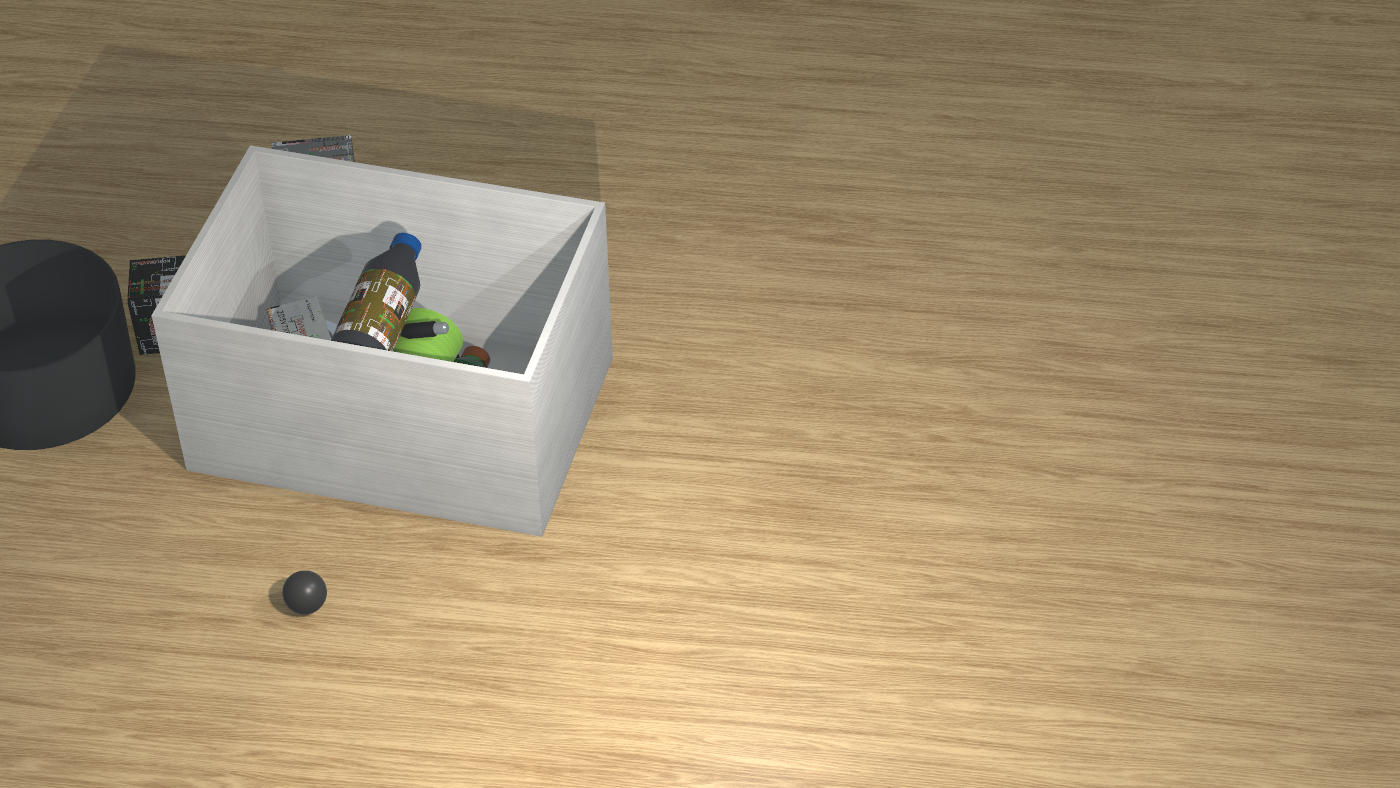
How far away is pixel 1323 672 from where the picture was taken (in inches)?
96.07

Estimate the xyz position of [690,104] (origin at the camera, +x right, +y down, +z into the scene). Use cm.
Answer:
(-1.1, -34.1, 304.2)

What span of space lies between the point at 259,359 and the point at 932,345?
0.724 m

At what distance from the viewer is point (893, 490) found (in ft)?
8.559

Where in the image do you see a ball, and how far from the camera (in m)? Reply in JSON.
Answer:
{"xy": [304, 592], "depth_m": 2.474}

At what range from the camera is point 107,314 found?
2.755 meters

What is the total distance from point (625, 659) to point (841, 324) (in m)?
0.509

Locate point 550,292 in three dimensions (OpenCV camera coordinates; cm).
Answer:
(-15.6, -10.6, 268.8)

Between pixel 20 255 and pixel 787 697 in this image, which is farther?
pixel 20 255

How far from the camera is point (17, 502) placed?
261.1 cm

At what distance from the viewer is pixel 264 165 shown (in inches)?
104.80

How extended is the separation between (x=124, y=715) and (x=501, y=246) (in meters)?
0.612

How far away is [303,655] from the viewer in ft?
8.099

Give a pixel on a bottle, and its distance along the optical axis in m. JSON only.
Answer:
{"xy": [382, 297], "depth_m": 2.531}

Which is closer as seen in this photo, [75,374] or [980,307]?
[75,374]

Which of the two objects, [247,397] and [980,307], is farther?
[980,307]

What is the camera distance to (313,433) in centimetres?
254.6

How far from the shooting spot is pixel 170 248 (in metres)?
2.876

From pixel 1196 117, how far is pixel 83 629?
1.399 m
